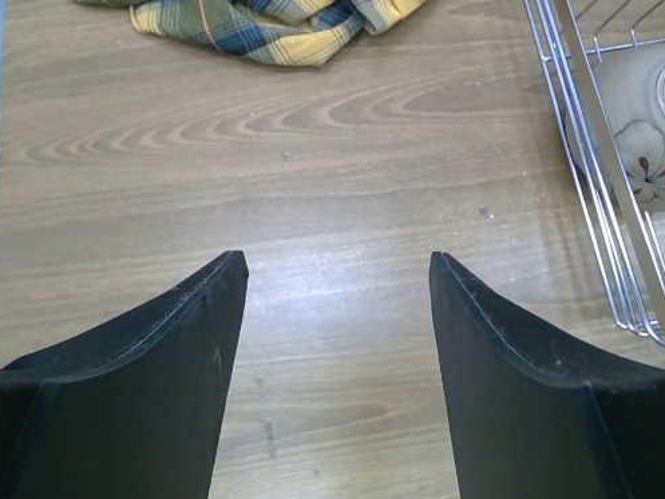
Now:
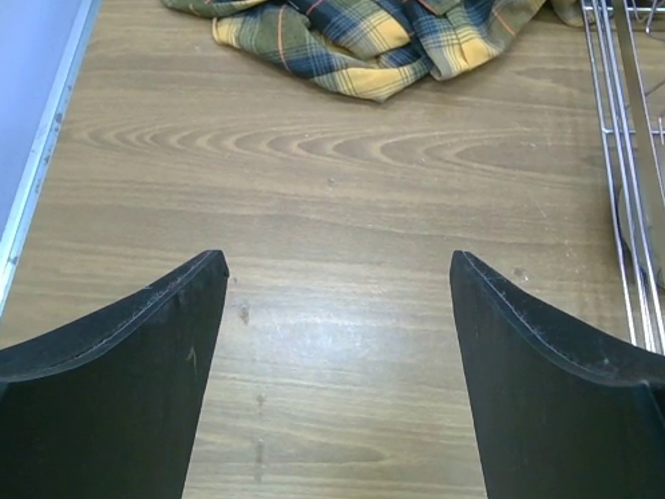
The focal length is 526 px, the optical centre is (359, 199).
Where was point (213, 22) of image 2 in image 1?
[130, 11]
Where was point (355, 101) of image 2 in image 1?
[294, 69]
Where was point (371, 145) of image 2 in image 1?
[318, 112]
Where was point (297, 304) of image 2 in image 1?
[276, 283]
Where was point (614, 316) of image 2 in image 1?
[578, 235]
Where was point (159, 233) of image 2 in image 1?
[124, 241]
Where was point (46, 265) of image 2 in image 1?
[15, 295]
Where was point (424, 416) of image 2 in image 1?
[418, 364]
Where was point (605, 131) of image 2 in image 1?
[544, 59]
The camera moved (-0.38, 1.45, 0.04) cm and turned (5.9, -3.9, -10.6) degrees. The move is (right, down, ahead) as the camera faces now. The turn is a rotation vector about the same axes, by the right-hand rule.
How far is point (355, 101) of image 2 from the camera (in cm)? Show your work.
In image 1: (294, 69)
Lens distortion: small
Without the rotation = (294, 69) rotated by (-5.9, 3.9, 10.6) degrees = (350, 119)
Disparity in y = 119 - 101 = 18 px
Pixels from centre = 119 - 199 = -80 px
Depth = (focal length * move down - pixels from centre * move ahead) / disparity = (526 * 1.45 - (-80) * 0.04) / 18 = (762.7 - (-3.2)) / 18 = 765.9 / 18 = 42.5 cm
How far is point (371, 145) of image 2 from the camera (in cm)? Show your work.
In image 1: (318, 112)
Lens distortion: small
Without the rotation = (318, 112) rotated by (-5.9, 3.9, 10.6) degrees = (365, 164)
Disparity in y = 164 - 145 = 19 px
Pixels from centre = 164 - 199 = -35 px
Depth = (focal length * move down - pixels from centre * move ahead) / disparity = (526 * 1.45 - (-35) * 0.04) / 19 = (762.7 - (-1.4)) / 19 = 764.1 / 19 = 40.2 cm
